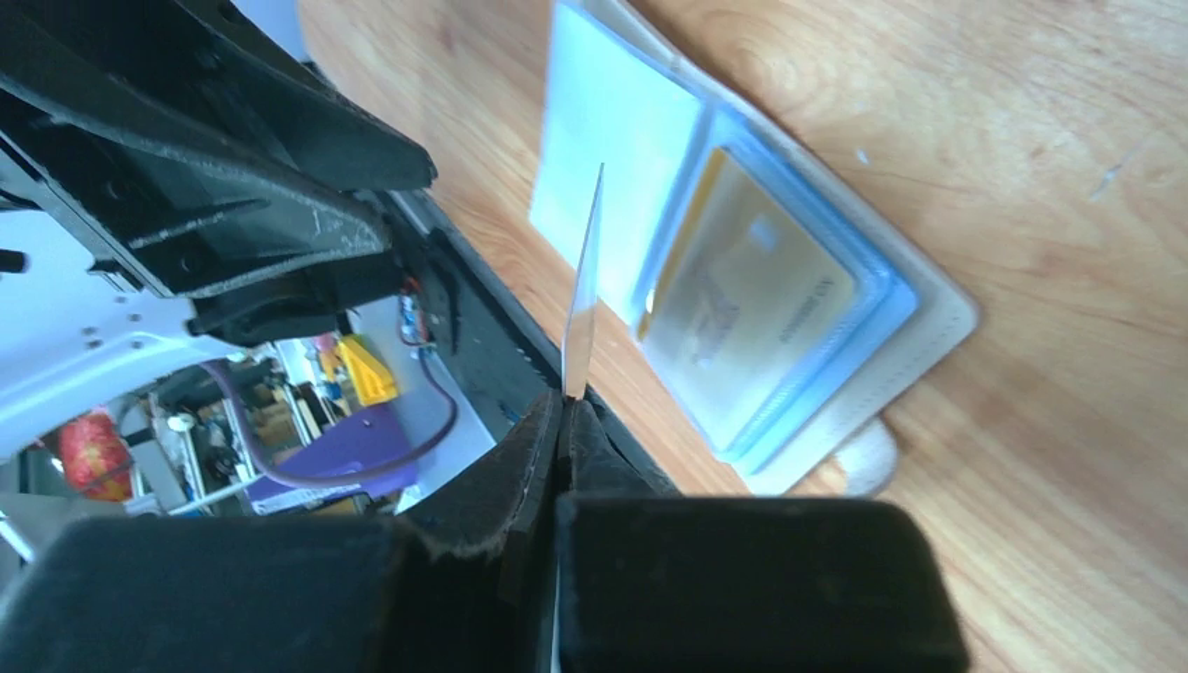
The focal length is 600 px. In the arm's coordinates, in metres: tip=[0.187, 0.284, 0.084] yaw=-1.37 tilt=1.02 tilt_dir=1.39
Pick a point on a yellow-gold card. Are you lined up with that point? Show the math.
Yellow-gold card: pixel (753, 300)
Spot straight below the gripper: (735, 335)
Error right in the image ≈ 0.005 m
Error up in the image ≈ 0.014 m
Image right, in the arm's axes = (cos(yaw), sin(yaw)) = (cos(-1.37), sin(-1.37)) = (0.199, -0.980)
Image up, in the arm's axes = (-sin(yaw), cos(yaw)) = (0.980, 0.199)
Move = error right · image right + error up · image up = 0.005 · (0.199, -0.980) + 0.014 · (0.980, 0.199) = (0.015, -0.002) m
New position = tip + move = (0.187, 0.284) + (0.015, -0.002) = (0.202, 0.282) m
Distance to move = √(0.015² + (-0.002)²) = 0.015 m
Lined up (within 0.02 m)? 0.015 < 0.02, so yes
